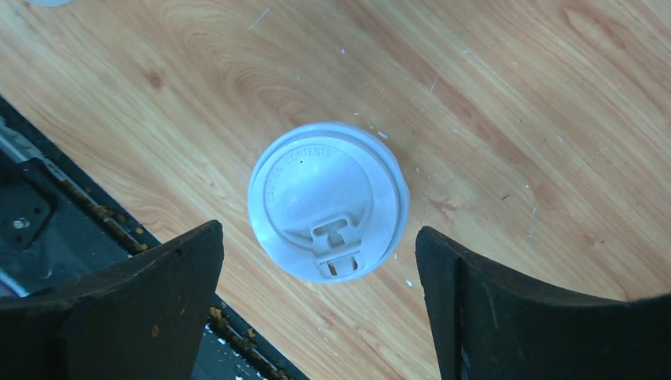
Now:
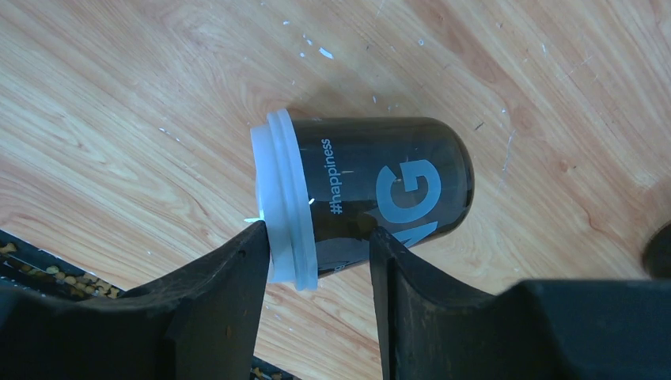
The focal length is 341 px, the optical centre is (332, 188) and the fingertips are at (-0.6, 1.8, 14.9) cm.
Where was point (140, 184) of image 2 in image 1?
[243, 215]
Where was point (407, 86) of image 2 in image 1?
[443, 162]
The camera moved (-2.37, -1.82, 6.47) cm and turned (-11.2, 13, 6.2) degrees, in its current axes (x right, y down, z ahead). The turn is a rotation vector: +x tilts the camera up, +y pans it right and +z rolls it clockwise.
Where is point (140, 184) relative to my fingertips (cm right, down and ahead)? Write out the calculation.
In image 1: (243, 215)
Lens distortion: small
With the camera's turn undone = (243, 215) rotated by (11.2, -13, -6.2) degrees = (153, 162)
Disparity in y = 162 - 184 = -22 px
Pixels from centre = 162 - 188 = -26 px
Depth = (focal length * move down - pixels from centre * move ahead) / disparity = (341 * (-1.82) - (-26) * 6.47) / (-22) = (-620.62 - (-168.22)) / (-22) = -452.4 / (-22) = 20.6 cm
Right of the camera = (x - centre x) * depth / focal length = (140 - 332) * 20.6 / 341 = -11.6 cm
Down from the camera = (y - centre y) * depth / focal length = (184 - 188) * 20.6 / 341 = -0.2 cm
From the fingertips = (right, down, depth) - fingertips = (-11.6, -0.2, 20.6) - (-0.6, 1.8, 14.9) = (-11.0, -2.0, 5.7) cm
Between the fingers? no
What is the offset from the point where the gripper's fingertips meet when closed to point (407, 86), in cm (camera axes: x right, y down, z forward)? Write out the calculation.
In image 1: (443, 162)
Lens distortion: small
With the camera's turn undone = (443, 162) rotated by (11.2, -13, -6.2) degrees = (357, 88)
Disparity in x = 357 - 407 = -50 px
Pixels from centre = 357 - 332 = 25 px
Depth = (focal length * move right - pixels from centre * move ahead) / disparity = (341 * (-2.37) - 25 * 6.47) / (-50) = (-808.17 - 161.75) / (-50) = -969.92 / (-50) = 19.4 cm
Right of the camera = (x - centre x) * depth / focal length = (407 - 332) * 19.4 / 341 = 4.3 cm
Down from the camera = (y - centre y) * depth / focal length = (86 - 188) * 19.4 / 341 = -5.8 cm
From the fingertips = (right, down, depth) - fingertips = (4.3, -5.8, 19.4) - (-0.6, 1.8, 14.9) = (4.9, -7.6, 4.5) cm
Between the fingers? no
